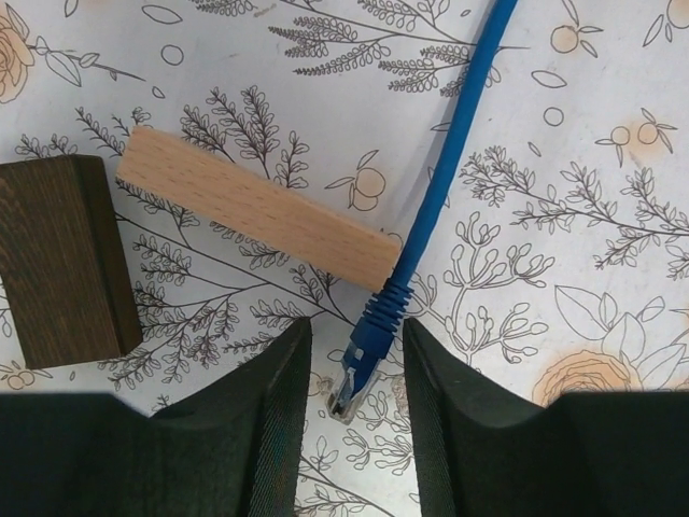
If the dark wooden block at (58, 259) were slid straight up to the top edge of the photo, would it still be in the left half? Answer: Yes.
To get the dark wooden block at (58, 259) sliding toward the light wooden block at (257, 210), which side of it do I hit, left or right, camera view? Answer: Left.
